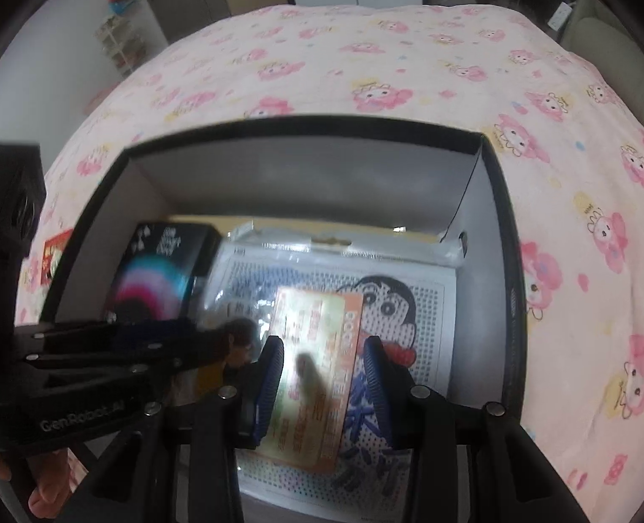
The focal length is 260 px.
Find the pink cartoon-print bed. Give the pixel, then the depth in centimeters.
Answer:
(369, 63), 33.8 centimeters

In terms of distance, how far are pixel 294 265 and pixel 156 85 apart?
2.305 ft

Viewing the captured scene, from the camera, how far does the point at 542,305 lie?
0.485ft

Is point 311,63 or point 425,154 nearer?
point 425,154

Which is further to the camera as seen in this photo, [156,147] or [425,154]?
[156,147]

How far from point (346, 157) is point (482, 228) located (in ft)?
0.31

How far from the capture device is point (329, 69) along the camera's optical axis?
0.34 metres

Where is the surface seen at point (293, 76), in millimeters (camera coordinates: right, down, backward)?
(-46, -297, -339)

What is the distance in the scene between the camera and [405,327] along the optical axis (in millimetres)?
137

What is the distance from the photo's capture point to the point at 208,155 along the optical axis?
177 mm

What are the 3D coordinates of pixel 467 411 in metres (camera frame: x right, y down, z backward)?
(0.049, 0.049, -0.066)

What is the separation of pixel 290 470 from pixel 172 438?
87mm

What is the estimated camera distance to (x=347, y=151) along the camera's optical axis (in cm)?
15.5

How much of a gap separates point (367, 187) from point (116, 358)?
0.18 m

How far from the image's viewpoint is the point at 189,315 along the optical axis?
0.549 ft

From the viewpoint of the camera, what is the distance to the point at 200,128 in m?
0.16

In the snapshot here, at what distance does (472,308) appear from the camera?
12.8 cm

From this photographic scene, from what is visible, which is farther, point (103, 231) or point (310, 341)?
point (103, 231)
